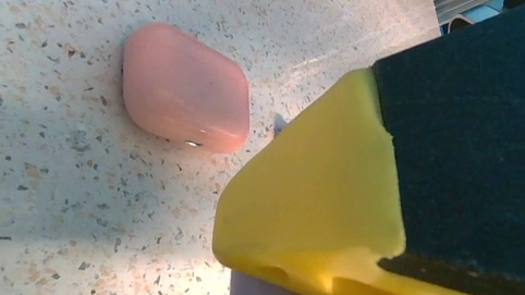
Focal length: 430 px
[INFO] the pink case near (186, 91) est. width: 5.5 cm
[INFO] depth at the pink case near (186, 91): 15.9 cm
